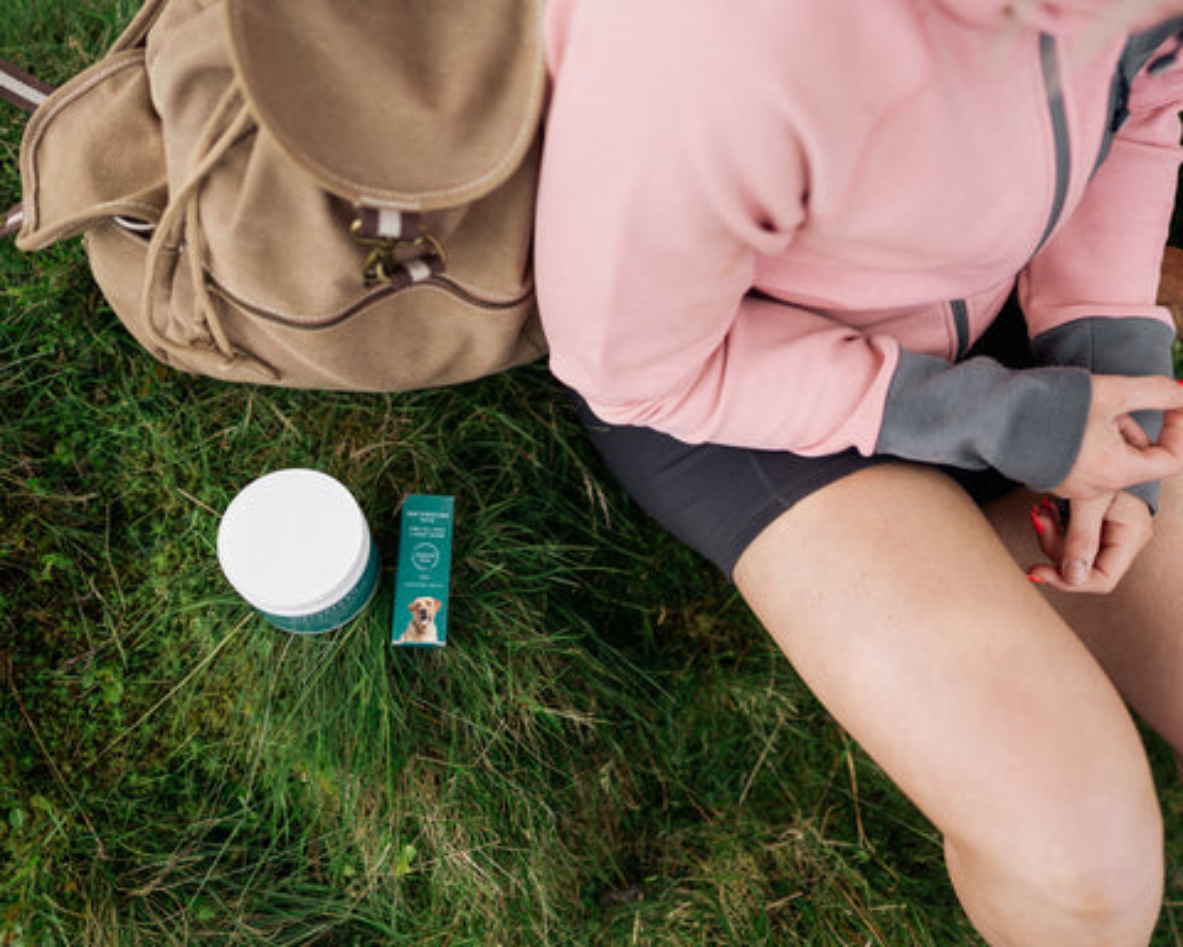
the grey cuff at (987, 418) vs the teal product box at (422, 573) closest	grey cuff
the metal clasp at (398, 247) grip opening (cm)	3.6
the white plastic jar at (299, 551) width across (cm)	9.1
real distance the metal clasp at (398, 247) to the teal product box at (422, 573) (cm)	29.0
estimated width of the teal product box at (422, 573) (cm)	3.5
distance camera to the metal clasp at (398, 247) (cm)	60.7
the teal product box at (422, 573) span (cm)	10.1
viewer distance to the dark grey shorts at (752, 479) (cm)	71.7
